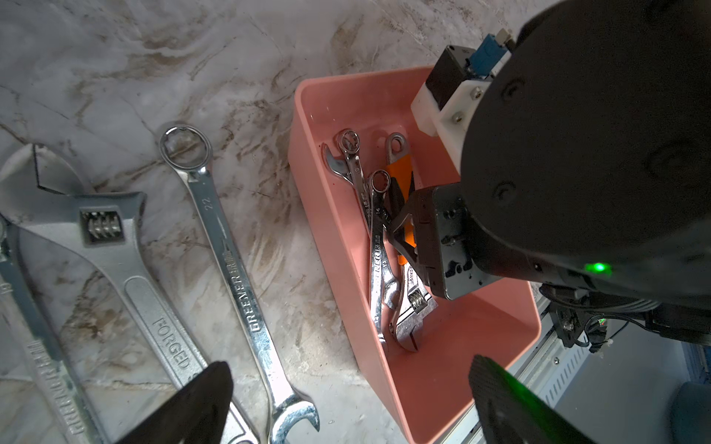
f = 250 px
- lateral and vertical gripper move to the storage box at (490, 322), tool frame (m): right 0.138 / down 0.101
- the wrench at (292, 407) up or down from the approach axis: down
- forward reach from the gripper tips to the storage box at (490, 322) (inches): 4.7
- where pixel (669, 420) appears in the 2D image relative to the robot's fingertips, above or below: below
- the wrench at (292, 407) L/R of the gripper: left
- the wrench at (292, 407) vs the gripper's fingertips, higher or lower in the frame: lower
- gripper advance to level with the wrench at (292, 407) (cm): 5.8
